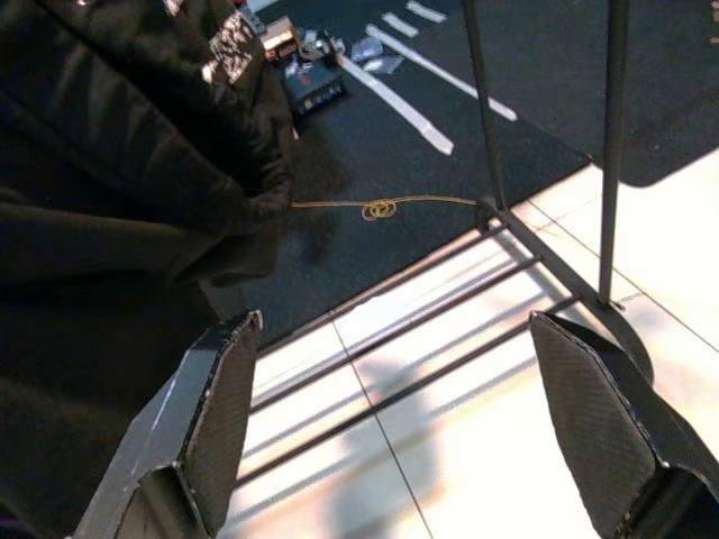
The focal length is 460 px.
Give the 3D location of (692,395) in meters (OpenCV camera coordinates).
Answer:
(0.499, 0.198, 0.676)

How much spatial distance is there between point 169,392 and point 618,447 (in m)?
0.077

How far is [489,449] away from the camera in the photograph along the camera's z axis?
2.392ft

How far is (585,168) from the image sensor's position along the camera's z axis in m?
1.027

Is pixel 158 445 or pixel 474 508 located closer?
pixel 158 445

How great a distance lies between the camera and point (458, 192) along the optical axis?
1080 mm

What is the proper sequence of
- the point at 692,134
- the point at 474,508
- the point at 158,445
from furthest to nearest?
1. the point at 692,134
2. the point at 474,508
3. the point at 158,445

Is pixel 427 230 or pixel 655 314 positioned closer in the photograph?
pixel 655 314

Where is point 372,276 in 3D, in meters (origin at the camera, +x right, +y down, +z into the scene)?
(0.028, 0.029, 1.015)

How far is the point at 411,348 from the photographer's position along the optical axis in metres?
0.900

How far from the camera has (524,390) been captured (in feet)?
2.513

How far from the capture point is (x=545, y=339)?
0.110 meters

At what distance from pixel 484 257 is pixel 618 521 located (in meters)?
0.891

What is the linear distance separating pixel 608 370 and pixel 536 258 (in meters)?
0.828

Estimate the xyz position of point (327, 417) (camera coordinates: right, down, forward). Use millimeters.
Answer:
(-61, 288, 849)

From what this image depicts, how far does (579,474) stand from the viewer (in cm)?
9.0

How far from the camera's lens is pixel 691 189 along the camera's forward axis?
2.989ft

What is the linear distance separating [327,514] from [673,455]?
31.77 inches

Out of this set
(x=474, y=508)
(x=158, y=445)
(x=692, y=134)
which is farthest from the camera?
(x=692, y=134)

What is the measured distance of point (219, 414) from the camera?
8.2 cm

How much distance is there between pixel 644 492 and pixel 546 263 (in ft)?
2.760

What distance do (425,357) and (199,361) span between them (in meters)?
0.817

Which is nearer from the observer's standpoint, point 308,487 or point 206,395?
point 206,395
